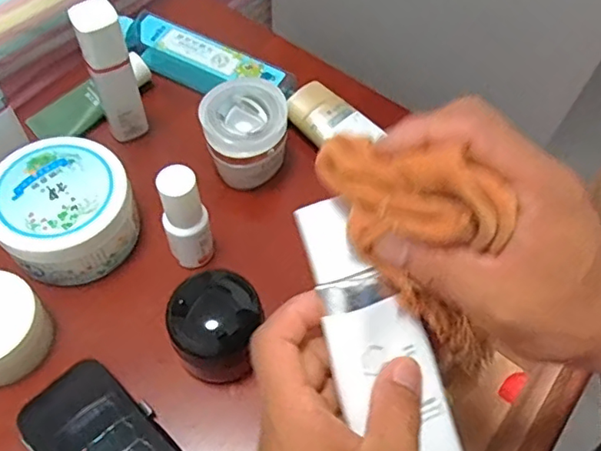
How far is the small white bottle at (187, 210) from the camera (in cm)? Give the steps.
Opposite edges: (168, 165), (200, 267)
Real size ≈ 7.4 cm
Size in the image = √((200 - 168)² + (267 - 165)²) = 107 px
Focal length ≈ 580 px
Distance = focal length × real size / size in the image = 580 × 7.4 / 107 = 40.1 cm
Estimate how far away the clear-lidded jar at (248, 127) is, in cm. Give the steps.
Opposite edges: (242, 77), (242, 190)
Real size ≈ 8.9 cm
Size in the image = 190 - 77 = 113 px
Distance = focal length × real size / size in the image = 580 × 8.9 / 113 = 45.7 cm
